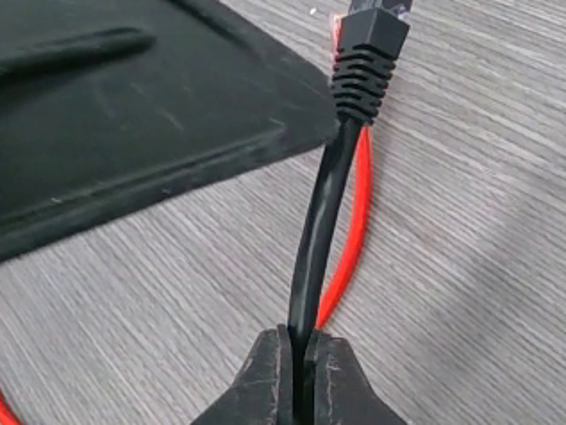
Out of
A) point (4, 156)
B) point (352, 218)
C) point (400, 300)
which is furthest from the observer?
point (352, 218)

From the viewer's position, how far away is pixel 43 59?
3.93 inches

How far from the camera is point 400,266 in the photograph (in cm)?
25.4

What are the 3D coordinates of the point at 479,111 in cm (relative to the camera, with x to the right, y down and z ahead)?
(7.6, -3.9, 27.1)

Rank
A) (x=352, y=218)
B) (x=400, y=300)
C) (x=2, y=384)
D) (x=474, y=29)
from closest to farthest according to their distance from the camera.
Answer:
(x=400, y=300) → (x=352, y=218) → (x=474, y=29) → (x=2, y=384)

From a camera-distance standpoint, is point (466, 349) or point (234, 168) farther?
point (466, 349)

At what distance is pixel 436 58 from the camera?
0.966 feet

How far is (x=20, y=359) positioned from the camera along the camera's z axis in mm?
326

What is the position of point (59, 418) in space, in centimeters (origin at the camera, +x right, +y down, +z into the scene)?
(-9.5, 8.8, 29.6)

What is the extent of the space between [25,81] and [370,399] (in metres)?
0.07

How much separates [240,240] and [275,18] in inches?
4.86

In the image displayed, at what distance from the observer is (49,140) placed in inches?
3.98

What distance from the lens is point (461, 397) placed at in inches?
8.63

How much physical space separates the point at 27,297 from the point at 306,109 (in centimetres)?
26.2

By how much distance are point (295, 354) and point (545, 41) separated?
19.1 cm

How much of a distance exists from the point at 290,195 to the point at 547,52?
116mm

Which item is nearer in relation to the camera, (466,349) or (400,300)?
(466,349)

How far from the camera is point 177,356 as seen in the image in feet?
0.93

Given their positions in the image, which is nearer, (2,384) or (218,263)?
(218,263)

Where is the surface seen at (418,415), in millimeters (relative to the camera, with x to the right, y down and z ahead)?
(45, 67, 223)

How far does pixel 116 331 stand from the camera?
1.002 feet

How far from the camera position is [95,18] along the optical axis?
10.5 centimetres

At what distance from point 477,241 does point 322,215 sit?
0.12 meters
